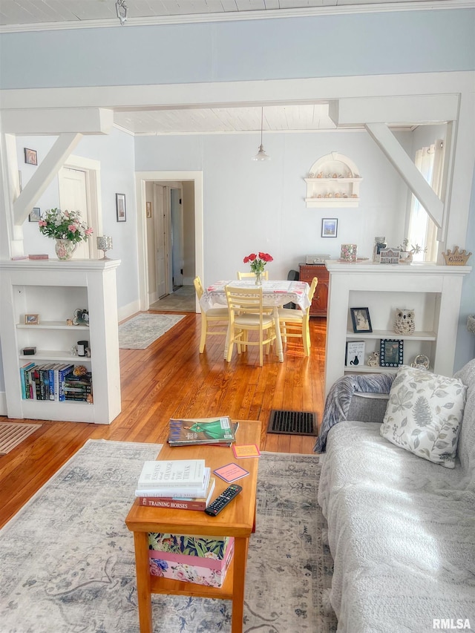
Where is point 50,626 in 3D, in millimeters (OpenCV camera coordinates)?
(-708, 1177, 1776)

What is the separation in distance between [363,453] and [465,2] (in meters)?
2.66

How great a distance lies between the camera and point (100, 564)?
209 centimetres

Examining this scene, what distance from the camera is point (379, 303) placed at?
329 centimetres

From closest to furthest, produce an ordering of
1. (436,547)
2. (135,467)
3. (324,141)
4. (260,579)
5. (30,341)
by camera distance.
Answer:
(436,547)
(260,579)
(135,467)
(30,341)
(324,141)

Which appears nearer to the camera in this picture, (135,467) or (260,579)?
(260,579)

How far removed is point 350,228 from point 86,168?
3.83m

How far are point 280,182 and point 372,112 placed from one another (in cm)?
418

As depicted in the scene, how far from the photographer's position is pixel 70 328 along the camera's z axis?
3510mm

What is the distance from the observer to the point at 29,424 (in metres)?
3.56

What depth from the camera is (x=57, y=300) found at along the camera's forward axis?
3.67 meters

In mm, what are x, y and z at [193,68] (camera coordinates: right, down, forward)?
(-290, -1630, 3080)

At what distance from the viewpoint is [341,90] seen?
2957mm

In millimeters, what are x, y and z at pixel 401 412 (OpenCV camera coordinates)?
(807, 474, 2299)

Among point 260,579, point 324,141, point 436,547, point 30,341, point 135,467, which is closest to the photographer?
point 436,547

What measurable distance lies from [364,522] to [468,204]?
2163mm

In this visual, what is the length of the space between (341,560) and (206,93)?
9.16ft

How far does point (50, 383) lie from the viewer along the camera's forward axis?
3586mm

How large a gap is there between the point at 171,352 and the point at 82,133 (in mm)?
2682

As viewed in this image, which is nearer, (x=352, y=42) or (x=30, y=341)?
(x=352, y=42)

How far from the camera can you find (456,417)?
2193 millimetres

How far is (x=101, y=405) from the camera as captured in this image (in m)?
3.53

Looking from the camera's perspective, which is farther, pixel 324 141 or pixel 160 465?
pixel 324 141
